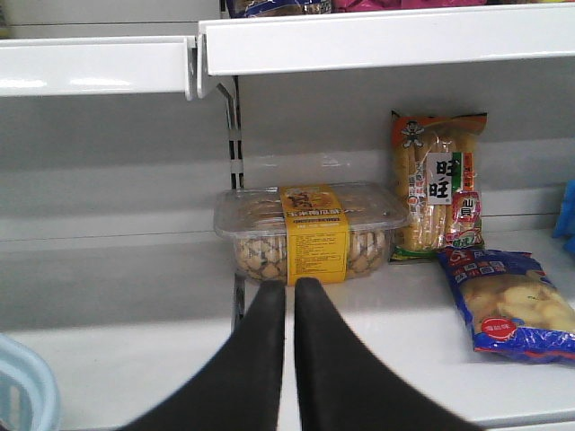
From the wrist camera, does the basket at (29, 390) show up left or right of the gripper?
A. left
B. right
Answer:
A.
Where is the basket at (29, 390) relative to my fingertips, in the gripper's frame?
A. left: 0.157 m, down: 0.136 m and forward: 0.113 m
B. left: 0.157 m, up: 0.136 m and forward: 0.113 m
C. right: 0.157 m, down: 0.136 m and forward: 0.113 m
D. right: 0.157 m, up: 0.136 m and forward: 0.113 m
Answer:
A.
